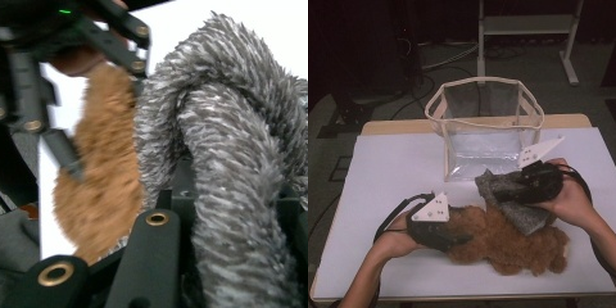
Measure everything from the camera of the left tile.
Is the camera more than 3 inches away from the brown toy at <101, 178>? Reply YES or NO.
YES

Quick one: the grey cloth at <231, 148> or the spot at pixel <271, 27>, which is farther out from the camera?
the spot at pixel <271, 27>

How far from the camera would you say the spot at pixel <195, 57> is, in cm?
8.3 centimeters

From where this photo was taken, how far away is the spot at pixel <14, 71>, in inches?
7.3 inches

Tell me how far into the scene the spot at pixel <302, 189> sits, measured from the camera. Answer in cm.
9.6 centimeters

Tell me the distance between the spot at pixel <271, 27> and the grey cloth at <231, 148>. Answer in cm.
37.9 centimeters

